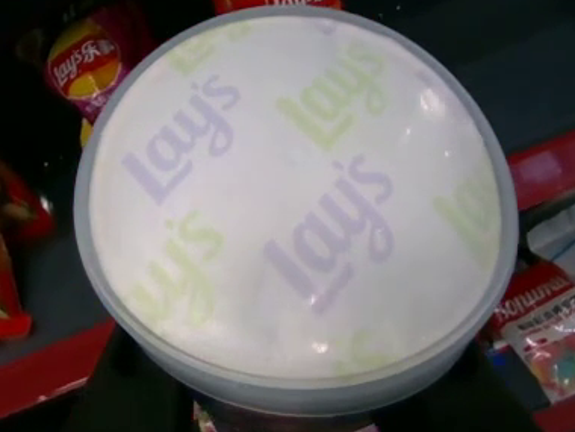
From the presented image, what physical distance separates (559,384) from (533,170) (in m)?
0.401

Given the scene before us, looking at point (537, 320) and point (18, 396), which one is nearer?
point (18, 396)

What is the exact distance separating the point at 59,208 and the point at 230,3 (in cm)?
34.0

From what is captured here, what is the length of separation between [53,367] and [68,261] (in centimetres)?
11.0

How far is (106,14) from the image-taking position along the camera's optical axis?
483 millimetres

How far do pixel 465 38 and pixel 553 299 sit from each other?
0.374m

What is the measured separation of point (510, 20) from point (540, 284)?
36.2 centimetres

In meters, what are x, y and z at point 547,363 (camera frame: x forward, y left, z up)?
(0.651, -0.332, -0.190)

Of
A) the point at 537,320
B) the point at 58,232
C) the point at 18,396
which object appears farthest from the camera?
the point at 537,320

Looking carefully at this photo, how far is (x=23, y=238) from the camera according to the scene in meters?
0.502

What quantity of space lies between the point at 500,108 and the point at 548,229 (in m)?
0.411

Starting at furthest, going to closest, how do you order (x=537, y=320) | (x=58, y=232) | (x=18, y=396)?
1. (x=537, y=320)
2. (x=58, y=232)
3. (x=18, y=396)

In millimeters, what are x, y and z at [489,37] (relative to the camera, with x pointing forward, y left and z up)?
(513, -197, 174)

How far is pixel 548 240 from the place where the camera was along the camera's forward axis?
0.742 meters

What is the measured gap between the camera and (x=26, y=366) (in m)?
0.364

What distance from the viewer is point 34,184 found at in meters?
0.556

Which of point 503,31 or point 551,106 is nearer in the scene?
point 551,106

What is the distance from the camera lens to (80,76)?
466mm

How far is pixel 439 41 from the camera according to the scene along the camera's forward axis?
1.765ft

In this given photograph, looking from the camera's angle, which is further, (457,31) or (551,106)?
(457,31)

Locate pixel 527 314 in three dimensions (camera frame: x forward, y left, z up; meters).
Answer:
(0.682, -0.320, -0.134)

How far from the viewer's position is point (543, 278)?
0.710m

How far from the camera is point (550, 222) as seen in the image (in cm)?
75.5
